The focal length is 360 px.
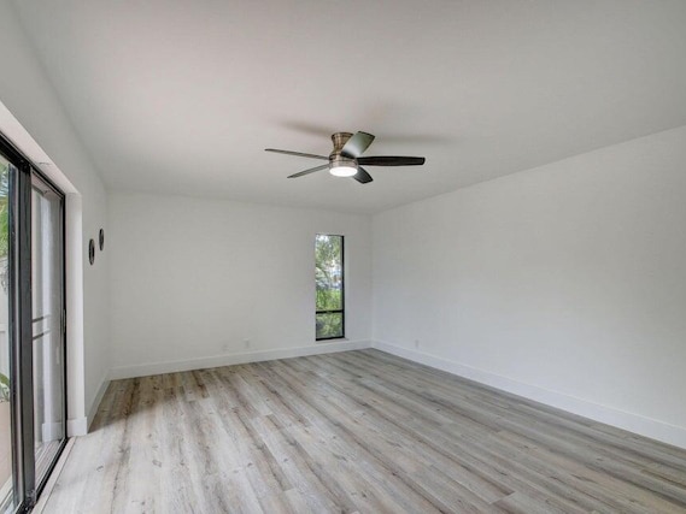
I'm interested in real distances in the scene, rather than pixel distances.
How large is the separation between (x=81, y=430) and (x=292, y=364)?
9.33 ft

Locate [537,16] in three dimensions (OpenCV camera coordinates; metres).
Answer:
(0.87, -1.08, 1.59)

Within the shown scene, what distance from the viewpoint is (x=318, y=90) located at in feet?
7.28

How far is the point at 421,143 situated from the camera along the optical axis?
3.14 m

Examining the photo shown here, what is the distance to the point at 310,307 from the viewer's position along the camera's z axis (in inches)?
244

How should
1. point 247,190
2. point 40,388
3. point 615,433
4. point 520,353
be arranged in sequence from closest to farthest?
point 40,388 → point 615,433 → point 520,353 → point 247,190

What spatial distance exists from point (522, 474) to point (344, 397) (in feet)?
6.58

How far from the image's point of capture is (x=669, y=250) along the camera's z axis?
9.69 ft

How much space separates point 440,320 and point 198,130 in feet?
13.0

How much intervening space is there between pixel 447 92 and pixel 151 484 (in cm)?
324

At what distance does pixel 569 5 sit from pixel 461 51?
0.48 metres

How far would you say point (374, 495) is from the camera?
2300 millimetres

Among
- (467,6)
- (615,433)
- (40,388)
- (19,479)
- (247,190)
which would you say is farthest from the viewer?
(247,190)

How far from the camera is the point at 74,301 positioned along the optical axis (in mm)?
3036

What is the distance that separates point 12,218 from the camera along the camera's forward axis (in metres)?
2.00

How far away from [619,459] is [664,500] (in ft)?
1.58

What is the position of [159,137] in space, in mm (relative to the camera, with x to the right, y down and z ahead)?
(-1520, -990, 2973)

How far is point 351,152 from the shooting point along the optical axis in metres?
2.70

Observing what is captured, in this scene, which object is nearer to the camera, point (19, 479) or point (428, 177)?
point (19, 479)

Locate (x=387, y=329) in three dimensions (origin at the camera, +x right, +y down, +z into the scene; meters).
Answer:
(0.79, 1.28, 6.34)

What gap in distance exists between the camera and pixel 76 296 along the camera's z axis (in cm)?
305

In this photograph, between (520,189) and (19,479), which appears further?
(520,189)
